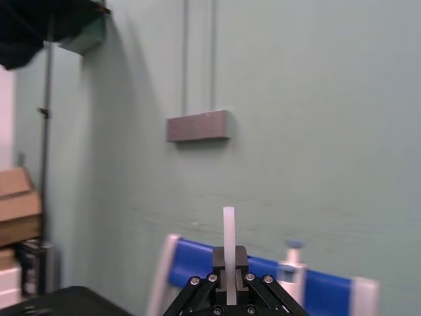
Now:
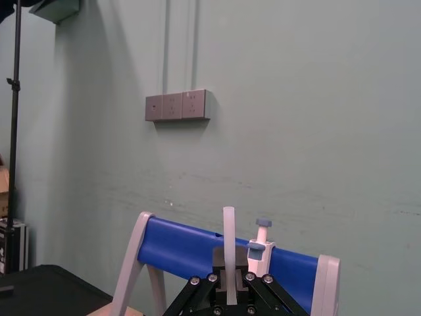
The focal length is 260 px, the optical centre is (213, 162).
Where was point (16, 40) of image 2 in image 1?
[47, 73]
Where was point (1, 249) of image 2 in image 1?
[32, 270]
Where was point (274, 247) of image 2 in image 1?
[308, 270]
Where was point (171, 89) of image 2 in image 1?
[191, 111]
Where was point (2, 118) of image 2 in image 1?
[32, 145]
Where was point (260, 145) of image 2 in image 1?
[282, 162]
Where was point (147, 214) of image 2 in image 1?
[174, 236]
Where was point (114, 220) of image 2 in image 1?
[138, 240]
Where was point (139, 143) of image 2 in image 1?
[161, 164]
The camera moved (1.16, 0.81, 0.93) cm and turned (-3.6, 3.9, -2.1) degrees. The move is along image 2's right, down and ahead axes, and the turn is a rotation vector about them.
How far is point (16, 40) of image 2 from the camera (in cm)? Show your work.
Same point in image 1: (47, 73)
Lens distortion: small
Without the rotation = (47, 73) rotated by (3.6, -3.9, 2.1) degrees = (20, 43)
Parallax in x = 20 − 16 = 4 px, too small to triangulate
Depth by eye ≈ 99.9 cm
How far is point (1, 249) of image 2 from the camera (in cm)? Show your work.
Same point in image 1: (32, 270)
Lens distortion: small
Without the rotation = (32, 270) rotated by (3.6, -3.9, 2.1) degrees = (5, 249)
Parallax in x = 5 − 1 = 4 px, too small to triangulate
Depth by eye ≈ 139.4 cm
